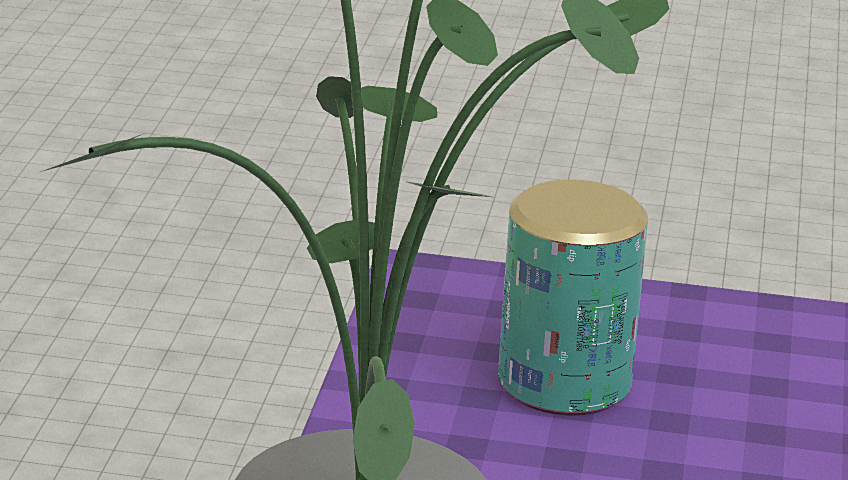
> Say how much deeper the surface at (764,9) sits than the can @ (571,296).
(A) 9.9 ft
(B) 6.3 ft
A
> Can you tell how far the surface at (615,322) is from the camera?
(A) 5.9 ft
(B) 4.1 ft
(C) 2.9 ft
B
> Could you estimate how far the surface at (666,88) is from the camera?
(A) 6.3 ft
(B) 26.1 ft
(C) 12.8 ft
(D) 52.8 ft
C
